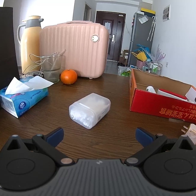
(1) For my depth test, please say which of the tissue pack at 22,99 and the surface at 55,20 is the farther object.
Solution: surface at 55,20
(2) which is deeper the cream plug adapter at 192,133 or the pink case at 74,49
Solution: pink case
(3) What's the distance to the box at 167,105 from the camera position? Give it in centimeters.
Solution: 26.5
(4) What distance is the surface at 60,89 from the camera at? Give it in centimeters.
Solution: 38.0
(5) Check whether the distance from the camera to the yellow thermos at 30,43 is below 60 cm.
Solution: yes
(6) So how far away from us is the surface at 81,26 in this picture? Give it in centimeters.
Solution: 36.1
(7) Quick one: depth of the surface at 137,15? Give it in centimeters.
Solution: 215.0
